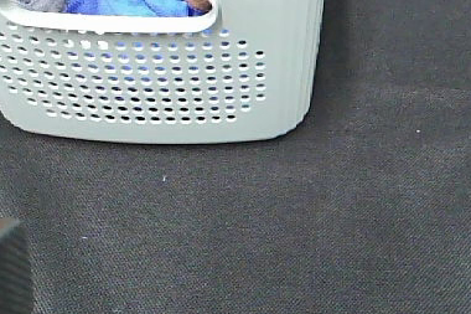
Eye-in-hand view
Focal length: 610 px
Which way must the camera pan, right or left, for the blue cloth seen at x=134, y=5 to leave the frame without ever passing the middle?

right

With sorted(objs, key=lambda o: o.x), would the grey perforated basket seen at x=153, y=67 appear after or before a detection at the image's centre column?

before

